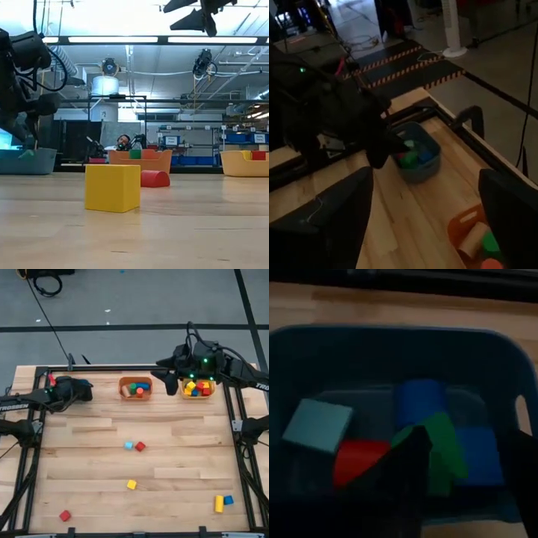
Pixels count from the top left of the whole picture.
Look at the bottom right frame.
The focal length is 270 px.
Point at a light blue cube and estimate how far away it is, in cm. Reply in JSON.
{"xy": [318, 426], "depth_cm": 16.2}
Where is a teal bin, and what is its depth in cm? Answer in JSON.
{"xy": [383, 334], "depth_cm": 15.2}
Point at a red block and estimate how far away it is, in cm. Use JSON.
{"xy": [356, 459], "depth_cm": 15.4}
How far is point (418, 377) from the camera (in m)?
0.19
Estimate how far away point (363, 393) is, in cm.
19.0
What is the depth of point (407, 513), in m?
0.07
